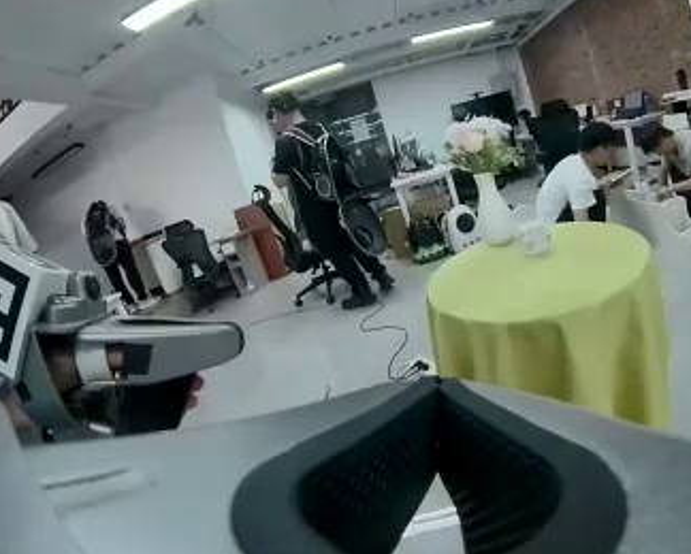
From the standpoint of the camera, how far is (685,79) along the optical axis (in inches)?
54.69

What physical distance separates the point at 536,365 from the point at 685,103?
10.803 ft

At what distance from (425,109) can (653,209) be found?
392.1 centimetres

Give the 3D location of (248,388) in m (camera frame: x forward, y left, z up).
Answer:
(2.010, 0.601, -0.678)

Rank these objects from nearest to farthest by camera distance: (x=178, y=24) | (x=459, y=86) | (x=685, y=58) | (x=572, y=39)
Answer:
(x=685, y=58)
(x=178, y=24)
(x=572, y=39)
(x=459, y=86)

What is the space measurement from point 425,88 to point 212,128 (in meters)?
3.158

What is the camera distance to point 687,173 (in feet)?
3.836

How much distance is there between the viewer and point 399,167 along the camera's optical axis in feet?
11.665

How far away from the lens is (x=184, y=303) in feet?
13.712

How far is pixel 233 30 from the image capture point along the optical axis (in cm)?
302.0

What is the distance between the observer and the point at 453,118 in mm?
4432

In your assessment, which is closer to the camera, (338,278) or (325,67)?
(338,278)

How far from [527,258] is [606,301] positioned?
0.263 metres

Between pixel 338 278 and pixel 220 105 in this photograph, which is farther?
pixel 220 105

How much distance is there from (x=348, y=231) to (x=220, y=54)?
10.442 feet

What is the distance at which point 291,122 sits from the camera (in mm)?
2100

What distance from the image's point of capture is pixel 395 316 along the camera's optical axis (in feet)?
6.988

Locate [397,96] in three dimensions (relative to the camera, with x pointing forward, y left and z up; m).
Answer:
(4.493, -0.702, 2.788)

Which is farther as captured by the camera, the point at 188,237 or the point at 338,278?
the point at 188,237

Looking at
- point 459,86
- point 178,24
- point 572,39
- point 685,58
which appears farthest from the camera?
point 459,86

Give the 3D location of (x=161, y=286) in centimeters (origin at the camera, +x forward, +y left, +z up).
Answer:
(443.4, 253.5, -17.7)

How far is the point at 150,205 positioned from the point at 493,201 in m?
4.919

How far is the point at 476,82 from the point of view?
4.192 m
